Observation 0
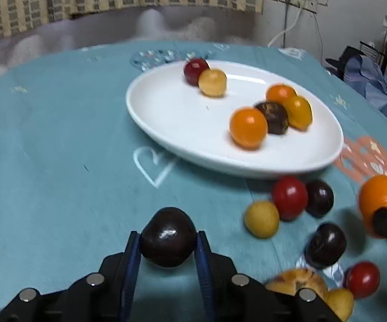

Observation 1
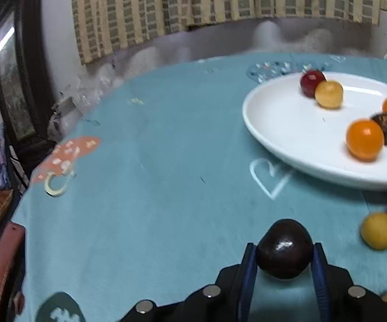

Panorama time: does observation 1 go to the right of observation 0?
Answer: no
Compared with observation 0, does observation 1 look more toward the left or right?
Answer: left
